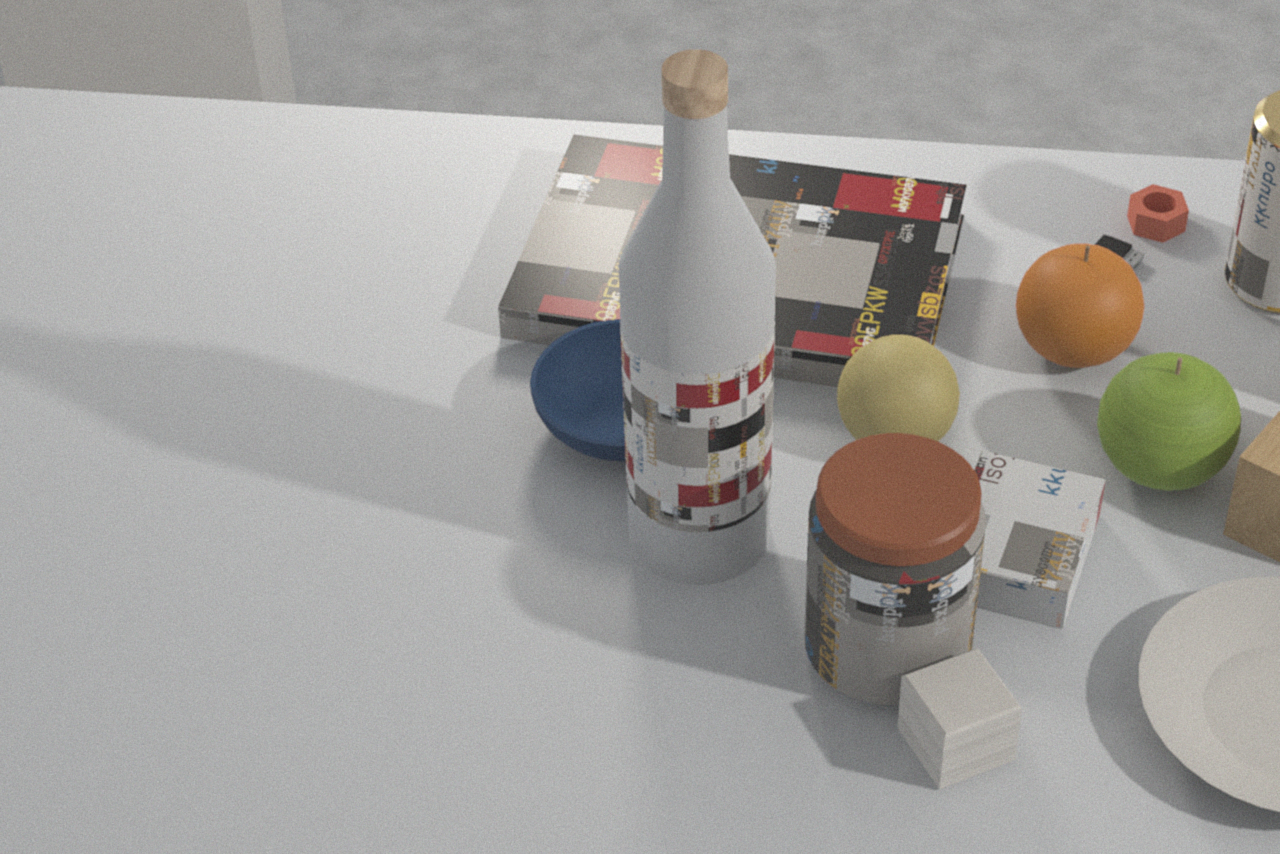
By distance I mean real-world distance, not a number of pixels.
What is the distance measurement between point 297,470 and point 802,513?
28.1 centimetres

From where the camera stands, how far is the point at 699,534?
47.57 inches

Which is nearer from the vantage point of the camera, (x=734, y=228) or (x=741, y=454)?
(x=734, y=228)

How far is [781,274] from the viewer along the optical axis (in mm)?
1378

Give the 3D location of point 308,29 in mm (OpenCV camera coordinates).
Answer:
(-464, -557, 3292)

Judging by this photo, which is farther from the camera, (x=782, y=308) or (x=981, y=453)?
(x=782, y=308)

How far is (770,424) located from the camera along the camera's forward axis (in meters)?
1.192

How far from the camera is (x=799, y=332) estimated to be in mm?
1341

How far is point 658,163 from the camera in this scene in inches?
57.42

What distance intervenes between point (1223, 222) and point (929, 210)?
0.606 feet

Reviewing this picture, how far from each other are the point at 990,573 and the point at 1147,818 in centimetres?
15.1

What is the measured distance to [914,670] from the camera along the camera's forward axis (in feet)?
3.768

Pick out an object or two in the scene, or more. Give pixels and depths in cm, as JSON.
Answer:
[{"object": "box", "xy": [1034, 536], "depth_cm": 121.6}, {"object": "bottle", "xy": [697, 348], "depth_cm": 112.0}]

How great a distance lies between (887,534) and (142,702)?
388 mm

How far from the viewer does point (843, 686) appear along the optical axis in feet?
3.832

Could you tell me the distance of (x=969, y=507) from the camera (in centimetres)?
110.9

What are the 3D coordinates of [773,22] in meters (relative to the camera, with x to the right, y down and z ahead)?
(0.186, -0.564, 3.276)

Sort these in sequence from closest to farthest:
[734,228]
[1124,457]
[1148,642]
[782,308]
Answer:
[734,228] → [1148,642] → [1124,457] → [782,308]
